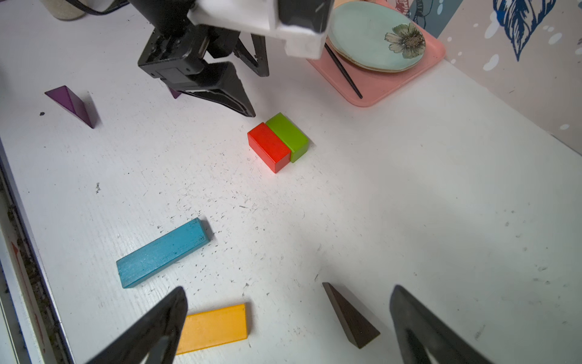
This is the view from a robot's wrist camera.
Work out how far pixel (170, 329) is from pixel (369, 57). (Unit: m) Reply in plain English. Answer: It comes to 0.460m.
How far is pixel (387, 139) from me, looking through this camera (m)? Reply in plain English. Answer: Estimated at 0.330m.
Pixel (497, 206) is less than 0.2m from camera, true? Answer: no
Along the viewing direction, how far away is pixel (467, 242) (m)? Reply in plain English. Answer: Estimated at 0.272m.
